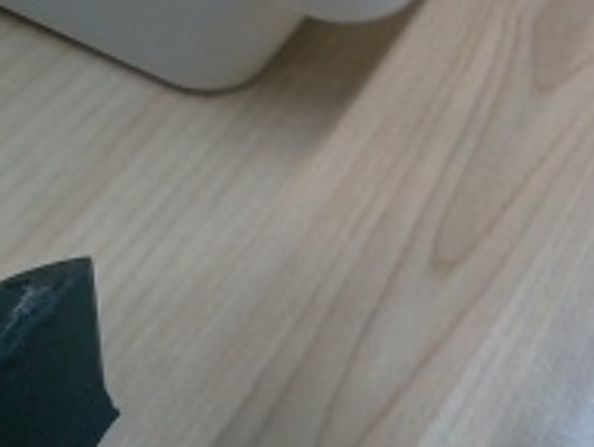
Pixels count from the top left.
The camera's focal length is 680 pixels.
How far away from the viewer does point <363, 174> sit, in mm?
151mm
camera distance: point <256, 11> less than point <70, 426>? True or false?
false
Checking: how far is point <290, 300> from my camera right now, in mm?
133mm
